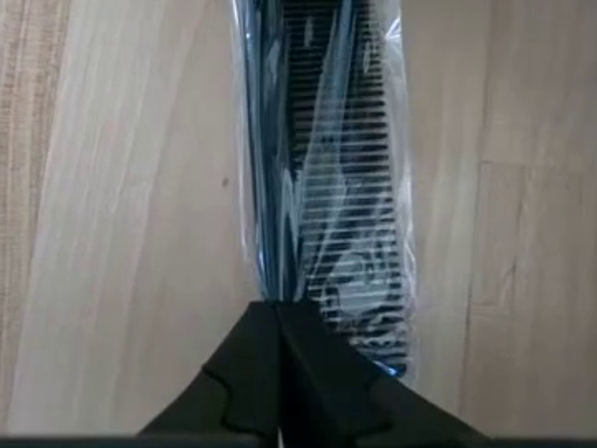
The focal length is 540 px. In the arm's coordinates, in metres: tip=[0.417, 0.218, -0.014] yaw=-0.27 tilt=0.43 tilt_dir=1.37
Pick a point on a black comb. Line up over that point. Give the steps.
Black comb: at (323, 174)
Where the gripper would land: (278, 328)
Gap right in the picture ≈ 0.008 m
Gap up in the picture ≈ 0.031 m
Picture right, in the arm's axes = (cos(yaw), sin(yaw)) = (cos(-0.27), sin(-0.27)) = (0.964, -0.267)
Picture up, in the arm's axes = (-sin(yaw), cos(yaw)) = (0.267, 0.964)
Move = gap right × picture right + gap up × picture up = 0.008 × (0.964, -0.267) + 0.031 × (0.267, 0.964) = (0.016, 0.028) m
Target = tip + move = (0.417, 0.218) + (0.016, 0.028) = (0.433, 0.246) m
Length of the move = √(0.016² + 0.028²) = 0.032 m
Already lined up (within 0.02 m)? 0.032 ≥ 0.02, so no
